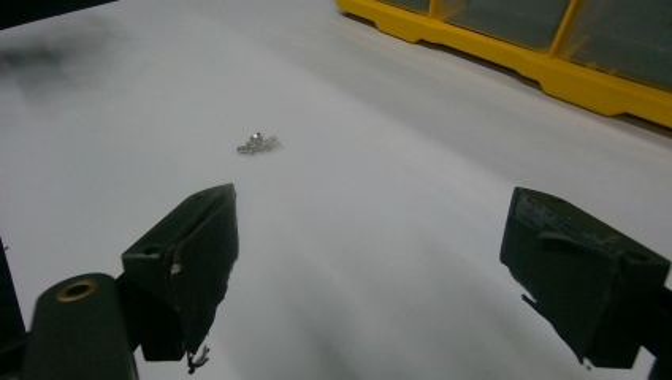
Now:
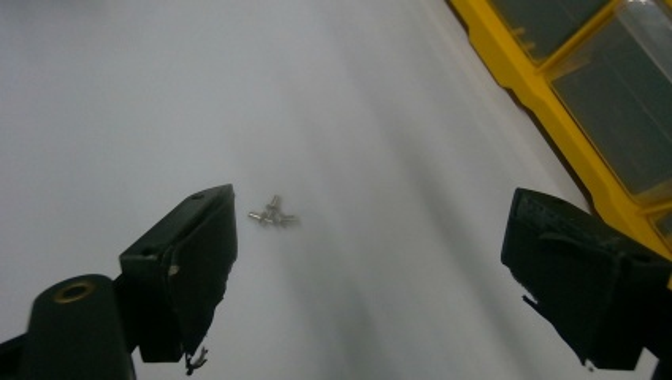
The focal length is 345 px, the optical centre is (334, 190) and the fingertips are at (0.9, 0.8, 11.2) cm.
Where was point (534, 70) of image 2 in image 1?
[427, 17]
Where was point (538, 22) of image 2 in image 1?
out of view
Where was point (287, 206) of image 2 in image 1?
[267, 133]
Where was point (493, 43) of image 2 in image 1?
[393, 18]
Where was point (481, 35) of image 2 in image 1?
[384, 19]
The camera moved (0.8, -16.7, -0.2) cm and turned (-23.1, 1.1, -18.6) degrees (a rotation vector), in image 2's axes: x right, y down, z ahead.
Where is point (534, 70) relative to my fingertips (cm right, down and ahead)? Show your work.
In image 1: (427, 17)
Lens distortion: small
With the camera's turn undone = (427, 17) rotated by (23.1, -1.1, 18.6) degrees = (545, -151)
Parallax in y = -151 - 70 = -221 px
Pixels from centre = -151 - 190 = -341 px
Depth = (focal length * move down - pixels from centre * move ahead) / parallax = (345 * (-16.7) - (-341) * (-0.2)) / (-221) = (-5761.5 - 68.2) / (-221) = -5829.7 / (-221) = 26.4 cm
Right of the camera ≈ 15.5 cm
Down from the camera ≈ -9.3 cm
Offset = (right, down, depth) - fingertips = (15.5, -9.3, 26.4) - (0.9, 0.8, 11.2) = (14.6, -10.1, 15.2) cm
Would the fingertips close on that exact spot? no
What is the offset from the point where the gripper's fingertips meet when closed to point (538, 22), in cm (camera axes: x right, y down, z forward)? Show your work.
In image 1: out of view, so can't triangulate
Depth ≈ 25.0 cm
Right of the camera ≈ 14.9 cm
Down from the camera ≈ -12.3 cm
Offset = (right, down, depth) - fingertips = (14.9, -12.3, 25.0) - (0.9, 0.8, 11.2) = (14.0, -13.1, 13.8) cm
Would the fingertips close on that exact spot? no
